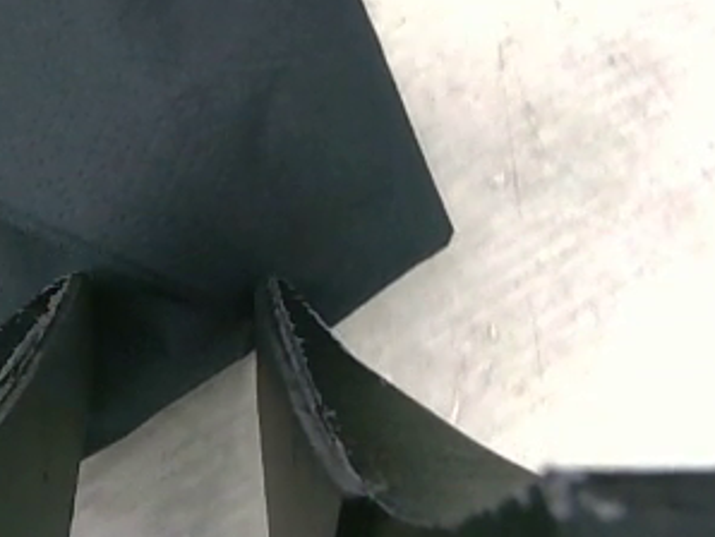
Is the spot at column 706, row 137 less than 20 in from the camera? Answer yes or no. yes
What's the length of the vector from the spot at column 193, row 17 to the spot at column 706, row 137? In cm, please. Best guess: 9.6 cm.
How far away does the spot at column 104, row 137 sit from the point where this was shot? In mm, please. It's roughly 139 mm from the lens.
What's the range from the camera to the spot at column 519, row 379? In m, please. 0.174 m or so.
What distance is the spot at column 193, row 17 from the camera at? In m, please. Maybe 0.144 m.
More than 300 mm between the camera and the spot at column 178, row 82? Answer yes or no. no
